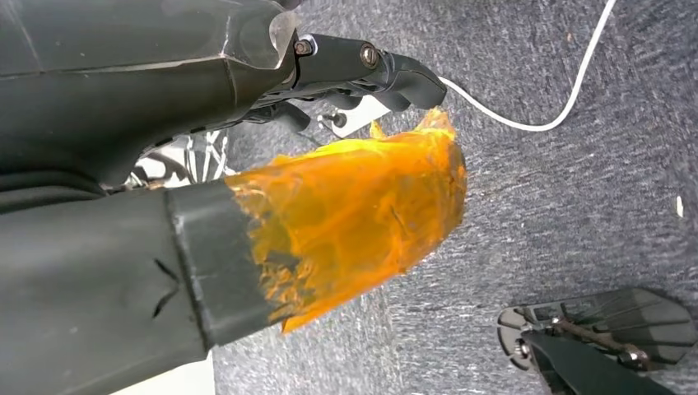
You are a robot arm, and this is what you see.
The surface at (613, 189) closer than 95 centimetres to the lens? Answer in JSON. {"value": true}
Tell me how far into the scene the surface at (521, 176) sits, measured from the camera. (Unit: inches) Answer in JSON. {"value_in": 22.1}
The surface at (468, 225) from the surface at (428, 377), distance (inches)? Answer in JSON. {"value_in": 11.7}
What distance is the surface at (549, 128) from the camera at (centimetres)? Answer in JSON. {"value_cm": 53.5}
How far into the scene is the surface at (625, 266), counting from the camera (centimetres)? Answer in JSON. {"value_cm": 46.8}
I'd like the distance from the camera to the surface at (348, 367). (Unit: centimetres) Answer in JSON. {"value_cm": 79.8}
